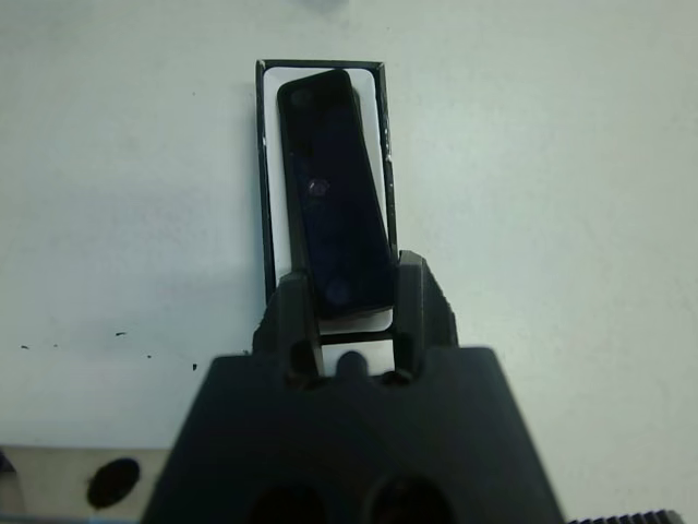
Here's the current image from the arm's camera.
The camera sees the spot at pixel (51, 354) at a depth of 12 cm.
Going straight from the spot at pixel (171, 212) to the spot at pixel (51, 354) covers 7 cm.
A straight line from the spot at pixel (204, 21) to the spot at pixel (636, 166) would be 23 cm long.
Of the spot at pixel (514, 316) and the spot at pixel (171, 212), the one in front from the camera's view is the spot at pixel (171, 212).
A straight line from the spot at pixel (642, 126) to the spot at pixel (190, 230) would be 24 cm long.
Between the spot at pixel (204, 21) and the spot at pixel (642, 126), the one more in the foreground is the spot at pixel (204, 21).
